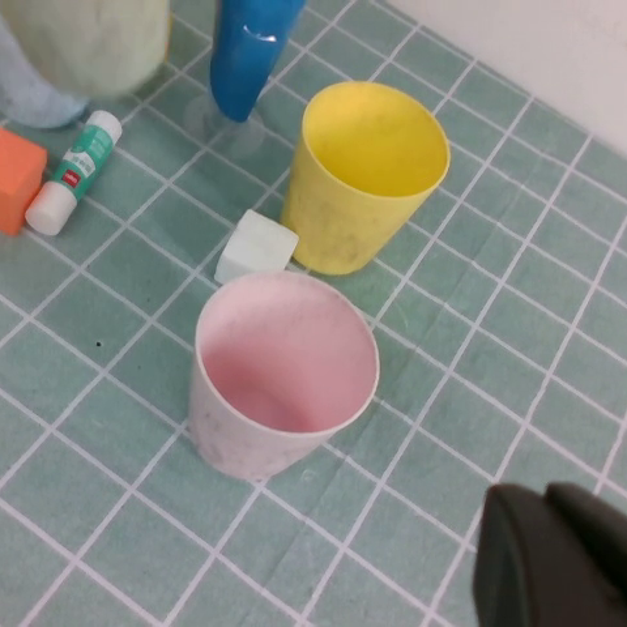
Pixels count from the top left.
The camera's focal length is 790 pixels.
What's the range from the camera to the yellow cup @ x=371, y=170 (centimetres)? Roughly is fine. 46 cm
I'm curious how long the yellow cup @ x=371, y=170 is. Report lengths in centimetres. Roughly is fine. 11 cm
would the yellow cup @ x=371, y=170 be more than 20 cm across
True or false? false
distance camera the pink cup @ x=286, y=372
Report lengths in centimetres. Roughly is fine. 40 cm
